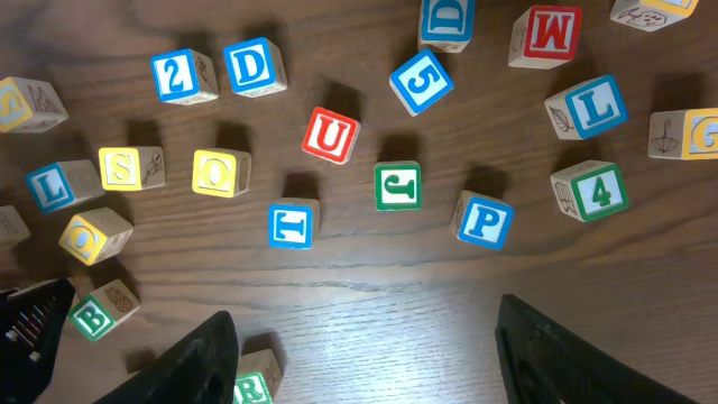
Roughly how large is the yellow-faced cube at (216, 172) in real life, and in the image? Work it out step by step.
True span ≈ 3.8 cm
Edge pixels: (193, 170), (249, 175)
Span in the image = √((249 − 193)² + (175 − 170)²) = 56 px
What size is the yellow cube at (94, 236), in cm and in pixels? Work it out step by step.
True span ≈ 4.2 cm
Edge pixels: (79, 259), (111, 211)
Span in the image = √((111 − 79)² + (259 − 211)²) = 58 px
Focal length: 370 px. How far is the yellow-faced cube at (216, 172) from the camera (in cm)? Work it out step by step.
Depth = focal length × true span / span in the image = 370 × 3.8 / 56 = 25.1 cm
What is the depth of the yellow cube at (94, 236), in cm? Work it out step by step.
Depth = focal length × true span / span in the image = 370 × 4.2 / 58 = 26.8 cm
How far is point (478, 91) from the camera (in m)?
0.253
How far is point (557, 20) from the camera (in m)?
0.213
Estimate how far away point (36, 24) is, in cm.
27.3
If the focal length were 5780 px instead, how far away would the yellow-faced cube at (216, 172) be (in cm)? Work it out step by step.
Depth = focal length × true span / span in the image = 5780 × 3.8 / 56 = 392.2 cm
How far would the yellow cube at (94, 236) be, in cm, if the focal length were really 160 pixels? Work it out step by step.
Depth = focal length × true span / span in the image = 160 × 4.2 / 58 = 11.6 cm
